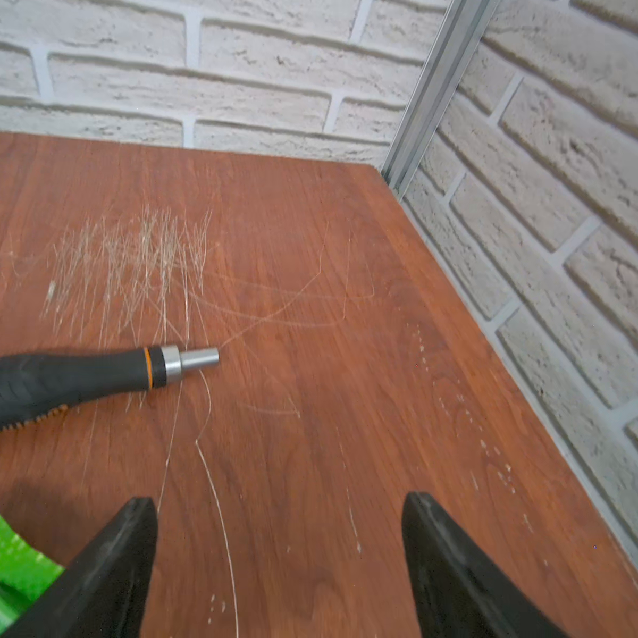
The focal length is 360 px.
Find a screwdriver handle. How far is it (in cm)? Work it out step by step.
Location: (37, 387)
Edges: (23, 354), (36, 420)
Apparent size = √((36 − 23)² + (420 − 354)²) = 67 px
True size ≈ 3.2 cm
Depth = focal length × true size ÷ apparent size = 360 × 3.2 ÷ 67 = 17.2 cm
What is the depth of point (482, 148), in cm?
38.8
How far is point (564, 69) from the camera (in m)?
0.31
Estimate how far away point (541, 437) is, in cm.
26.1
